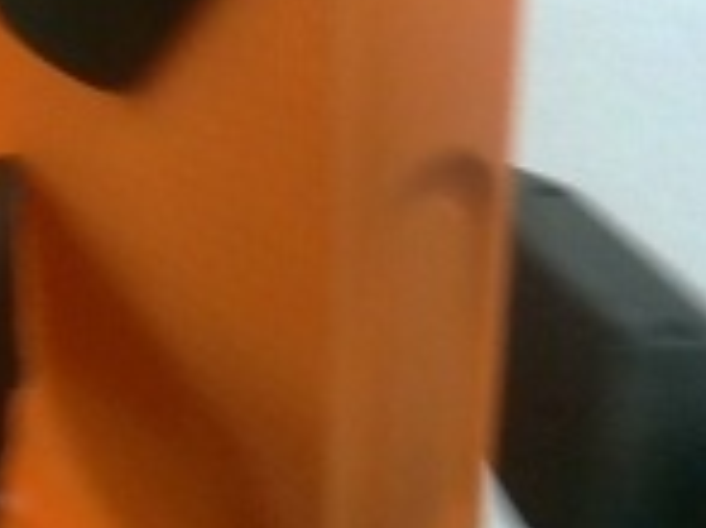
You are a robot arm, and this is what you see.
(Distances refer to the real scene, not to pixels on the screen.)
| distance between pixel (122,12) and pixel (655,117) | 18 centimetres. |
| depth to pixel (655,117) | 23 centimetres. |
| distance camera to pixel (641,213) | 22 centimetres. |
